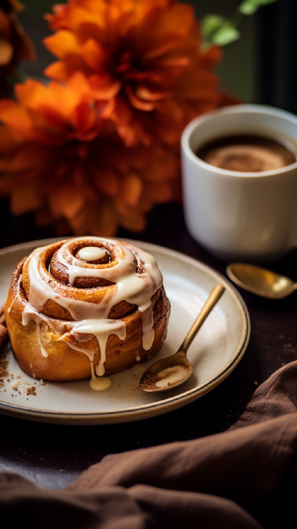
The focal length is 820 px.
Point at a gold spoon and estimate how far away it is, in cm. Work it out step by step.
Position in the image: (178, 361)
Endpoints: (151, 392), (223, 287)
Apparent size = √((223 - 151)² + (392 - 287)²) = 127 px
True size ≈ 7.8 cm
Distance from the camera = focal length · true size / apparent size = 820 · 7.8 / 127 = 50.4 cm
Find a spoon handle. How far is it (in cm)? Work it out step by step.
Position in the image: (202, 317)
Endpoints: (180, 351), (222, 284)
Apparent size = √((222 - 180)² + (351 - 284)²) = 79 px
True size ≈ 5.1 cm
Distance from the camera = focal length · true size / apparent size = 820 · 5.1 / 79 = 52.9 cm
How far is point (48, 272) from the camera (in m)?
0.495
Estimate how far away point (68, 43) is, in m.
0.575
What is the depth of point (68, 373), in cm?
48.0
